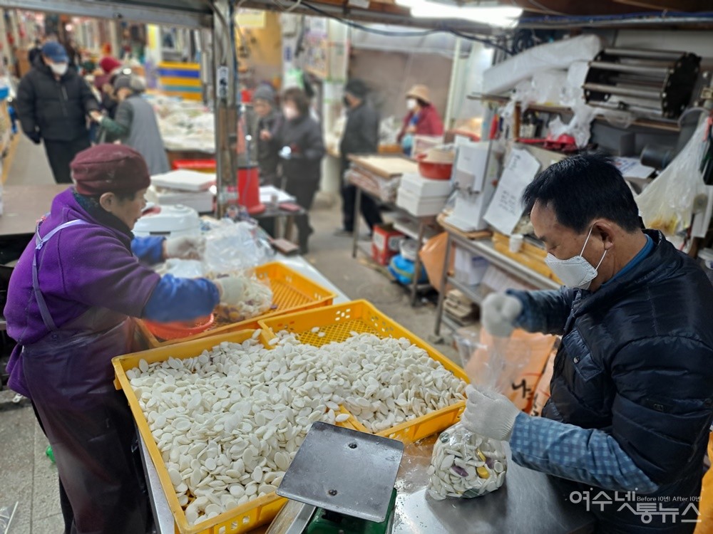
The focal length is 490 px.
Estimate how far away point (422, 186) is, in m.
3.786
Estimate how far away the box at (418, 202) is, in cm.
389.2
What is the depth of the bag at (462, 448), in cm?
107.0
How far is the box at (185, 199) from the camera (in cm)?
362.3
